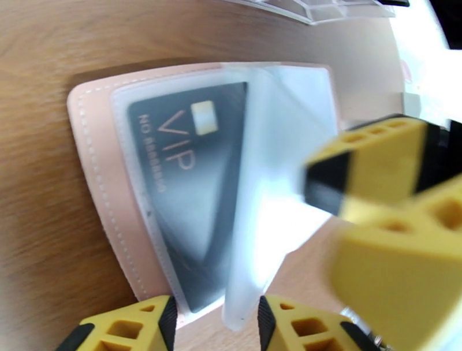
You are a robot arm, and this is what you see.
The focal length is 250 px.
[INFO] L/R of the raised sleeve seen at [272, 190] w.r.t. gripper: right
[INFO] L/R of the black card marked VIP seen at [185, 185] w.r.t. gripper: left
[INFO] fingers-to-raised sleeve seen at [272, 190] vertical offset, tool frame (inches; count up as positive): 1.1
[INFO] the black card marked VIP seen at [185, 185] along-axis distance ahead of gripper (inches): 0.7
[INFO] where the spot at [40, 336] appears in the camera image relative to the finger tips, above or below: below
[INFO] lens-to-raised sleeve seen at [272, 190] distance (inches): 4.4
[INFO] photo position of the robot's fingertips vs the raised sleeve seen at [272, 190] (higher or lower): lower
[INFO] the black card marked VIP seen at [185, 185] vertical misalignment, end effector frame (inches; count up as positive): 1.7
